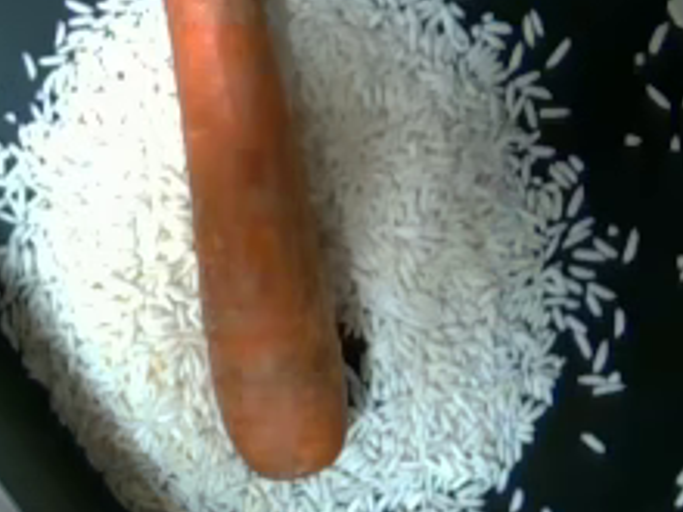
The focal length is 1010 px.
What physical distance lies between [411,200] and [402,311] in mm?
26

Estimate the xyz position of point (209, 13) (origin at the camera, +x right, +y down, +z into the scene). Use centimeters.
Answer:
(-2.7, -4.9, 20.9)

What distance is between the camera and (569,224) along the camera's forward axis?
24.5cm

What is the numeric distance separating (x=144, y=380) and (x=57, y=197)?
0.156 ft

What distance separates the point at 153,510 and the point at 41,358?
4.6 centimetres

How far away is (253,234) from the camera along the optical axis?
0.697 feet

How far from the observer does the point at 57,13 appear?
0.222 m

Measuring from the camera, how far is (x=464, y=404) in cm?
24.7

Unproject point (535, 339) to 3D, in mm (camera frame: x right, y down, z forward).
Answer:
(43, 20, 248)

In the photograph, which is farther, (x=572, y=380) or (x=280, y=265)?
(x=572, y=380)

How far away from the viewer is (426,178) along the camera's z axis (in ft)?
0.782

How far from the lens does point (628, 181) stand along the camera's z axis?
24.6 centimetres

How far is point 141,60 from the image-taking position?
0.226 meters

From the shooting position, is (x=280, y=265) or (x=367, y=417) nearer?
(x=280, y=265)

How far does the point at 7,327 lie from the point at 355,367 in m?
0.082

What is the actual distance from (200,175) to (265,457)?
0.205ft

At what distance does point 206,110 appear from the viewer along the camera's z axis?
0.211m

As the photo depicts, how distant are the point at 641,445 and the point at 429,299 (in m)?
0.062

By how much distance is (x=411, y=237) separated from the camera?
239 mm

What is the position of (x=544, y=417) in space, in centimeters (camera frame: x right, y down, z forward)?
(4.6, 3.8, 25.1)
